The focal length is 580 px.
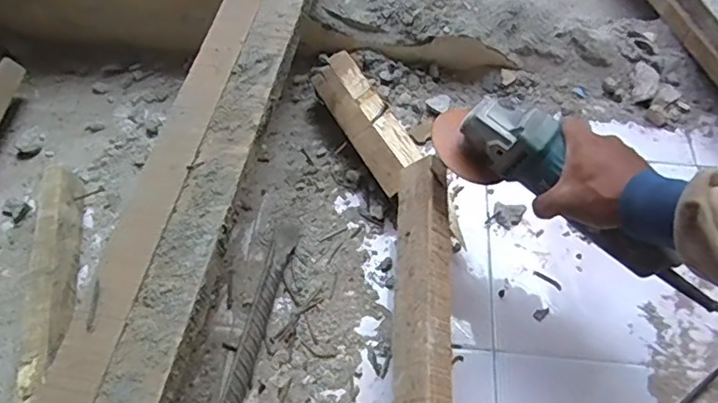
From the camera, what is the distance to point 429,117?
844 millimetres

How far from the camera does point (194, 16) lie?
2.721 feet

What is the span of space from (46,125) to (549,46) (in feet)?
2.433

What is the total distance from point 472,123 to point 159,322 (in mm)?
353

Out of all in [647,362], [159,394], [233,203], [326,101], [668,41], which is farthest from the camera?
[668,41]

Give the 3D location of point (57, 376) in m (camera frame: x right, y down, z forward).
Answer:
(-0.263, 0.153, 0.507)

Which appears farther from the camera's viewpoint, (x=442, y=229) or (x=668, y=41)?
(x=668, y=41)

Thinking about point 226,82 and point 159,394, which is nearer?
point 159,394

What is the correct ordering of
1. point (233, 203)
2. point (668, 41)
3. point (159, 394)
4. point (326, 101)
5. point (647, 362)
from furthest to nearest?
point (668, 41) > point (326, 101) > point (647, 362) > point (233, 203) > point (159, 394)

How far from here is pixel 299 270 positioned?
70.0 cm

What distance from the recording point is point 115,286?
54.0cm

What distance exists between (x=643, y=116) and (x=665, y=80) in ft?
0.251

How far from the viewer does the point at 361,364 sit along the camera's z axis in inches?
25.21

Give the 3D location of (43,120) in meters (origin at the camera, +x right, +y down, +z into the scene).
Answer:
(-0.448, -0.115, 0.824)

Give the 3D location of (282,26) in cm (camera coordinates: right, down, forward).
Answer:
(-9.3, -21.2, 70.3)

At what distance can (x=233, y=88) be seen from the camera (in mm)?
660

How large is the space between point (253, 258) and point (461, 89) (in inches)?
15.94

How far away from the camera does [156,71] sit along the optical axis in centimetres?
86.9

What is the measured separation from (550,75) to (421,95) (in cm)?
19.9

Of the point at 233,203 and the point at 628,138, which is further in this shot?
the point at 628,138

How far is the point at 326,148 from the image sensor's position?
809 millimetres

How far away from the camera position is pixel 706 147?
82.6 cm

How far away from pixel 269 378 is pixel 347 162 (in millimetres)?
307
